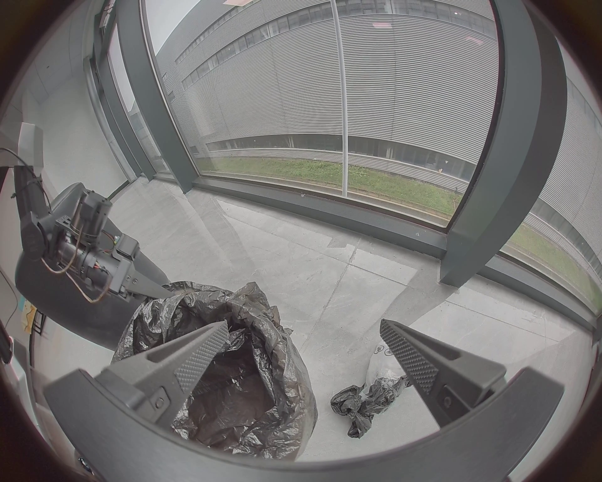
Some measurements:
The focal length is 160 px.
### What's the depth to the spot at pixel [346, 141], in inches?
I'd say 15.6 inches.

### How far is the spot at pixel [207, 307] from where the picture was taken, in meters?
It's 0.141 meters away.

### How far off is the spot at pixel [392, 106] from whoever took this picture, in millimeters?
The camera is 268 millimeters from the spot at pixel [392, 106].

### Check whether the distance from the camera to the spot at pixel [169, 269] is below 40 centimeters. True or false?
False

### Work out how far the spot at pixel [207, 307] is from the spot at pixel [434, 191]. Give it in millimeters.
I get 542 millimeters.

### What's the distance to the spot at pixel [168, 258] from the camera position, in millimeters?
Looks like 570 millimeters.

